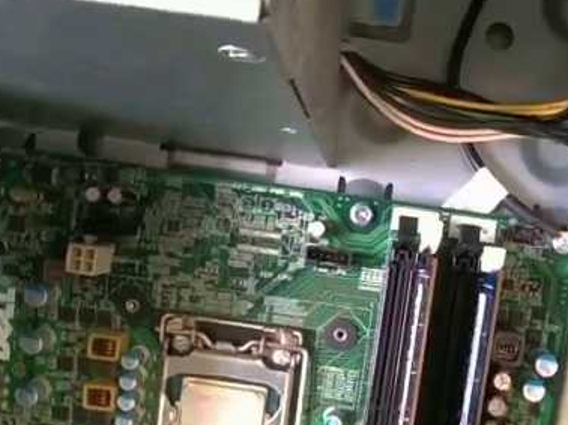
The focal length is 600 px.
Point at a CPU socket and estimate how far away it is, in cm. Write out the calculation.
Location: (233, 386)
Edges: (161, 408), (296, 416)
Apparent size = sqrt((296 - 161)**2 + (416 - 408)**2) = 135 px
Actual size ~ 4.8 cm
Depth = focal length * actual size / apparent size = 600 * 4.8 / 135 = 21.3 cm
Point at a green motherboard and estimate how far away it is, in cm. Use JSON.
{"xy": [163, 341], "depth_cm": 20.9}
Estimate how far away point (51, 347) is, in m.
0.213
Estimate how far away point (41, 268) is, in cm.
21.1
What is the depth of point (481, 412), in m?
0.205
